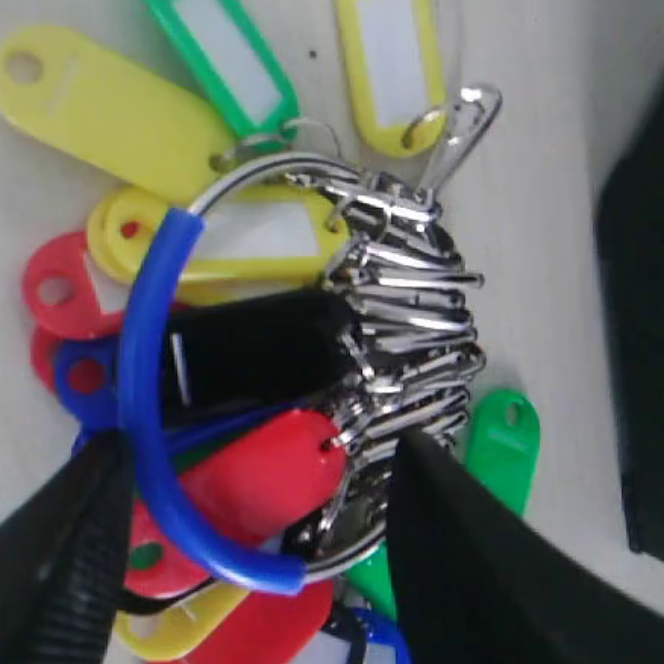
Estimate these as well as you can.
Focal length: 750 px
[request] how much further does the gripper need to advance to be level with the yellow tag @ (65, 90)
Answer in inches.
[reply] approx. 1.5 in
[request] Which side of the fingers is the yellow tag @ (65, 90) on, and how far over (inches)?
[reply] left by 1.4 in
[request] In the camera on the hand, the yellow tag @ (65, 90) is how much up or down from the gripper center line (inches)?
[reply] up by 2.3 in
